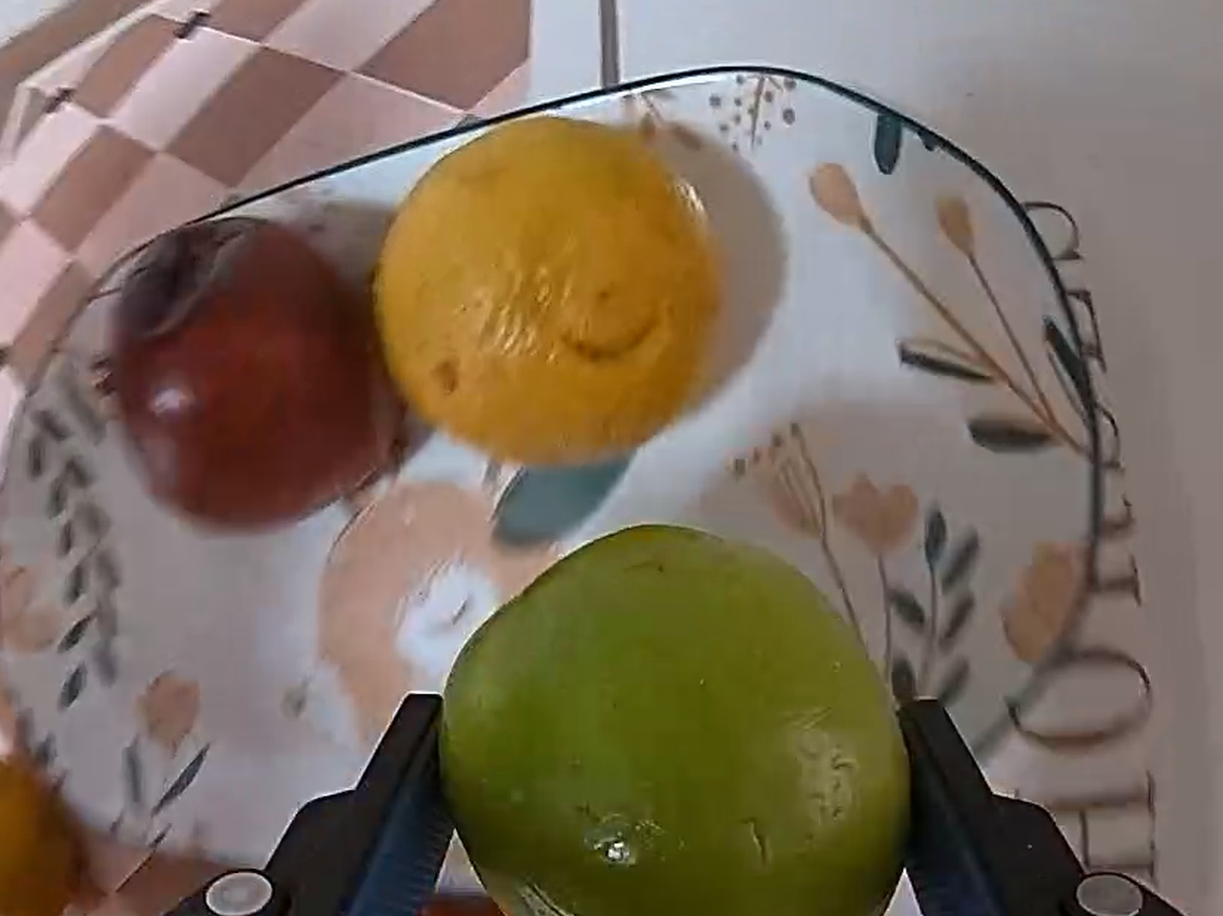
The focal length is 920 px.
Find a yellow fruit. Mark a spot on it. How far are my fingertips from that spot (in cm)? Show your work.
Where the fingertips would meet: pixel (677, 733), depth ≈ 12.9 cm
Yellow fruit: pixel (548, 267), depth ≈ 13.5 cm
Ahead = object depth − fingertip depth = 13.5 − 12.9 = 0.6 cm
Right of the fingertips ≈ -1.9 cm
Down from the fingertips ≈ -6.9 cm
Total distance = √(ahead² + right² + down²) = √(0.6² + (-1.9)² + (-6.9)²) = 7.2 cm
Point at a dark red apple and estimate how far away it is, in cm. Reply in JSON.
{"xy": [261, 407], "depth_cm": 15.6}
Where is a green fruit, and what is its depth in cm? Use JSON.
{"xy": [672, 755], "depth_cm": 9.1}
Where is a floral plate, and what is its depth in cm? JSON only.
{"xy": [895, 415], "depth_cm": 16.9}
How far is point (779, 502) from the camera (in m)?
0.17
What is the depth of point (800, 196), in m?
0.18
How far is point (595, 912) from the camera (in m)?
0.09
